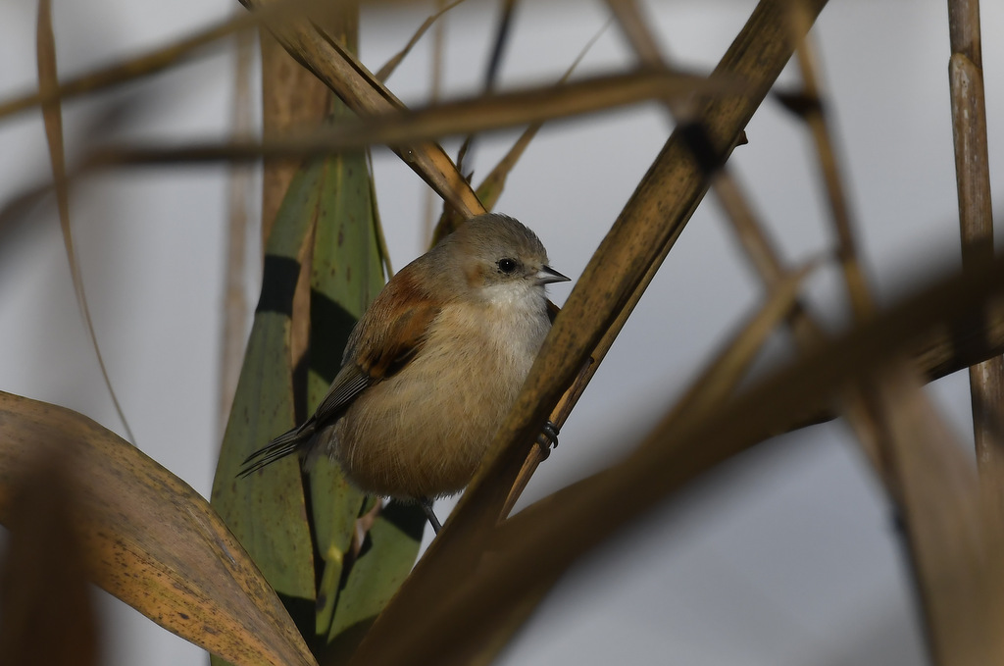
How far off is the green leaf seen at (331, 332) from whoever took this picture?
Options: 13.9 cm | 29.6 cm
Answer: 29.6 cm
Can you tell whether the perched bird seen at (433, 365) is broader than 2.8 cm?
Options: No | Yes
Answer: Yes
